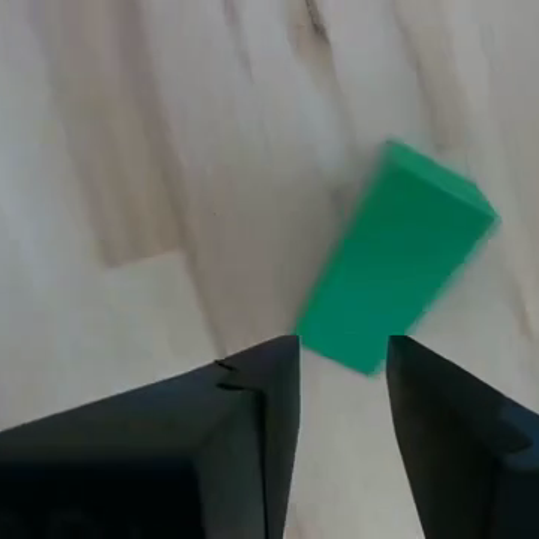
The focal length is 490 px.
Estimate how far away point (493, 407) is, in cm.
7.0
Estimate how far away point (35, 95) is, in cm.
12.8
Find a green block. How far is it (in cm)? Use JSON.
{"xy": [394, 256], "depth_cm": 12.7}
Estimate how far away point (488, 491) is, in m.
0.061
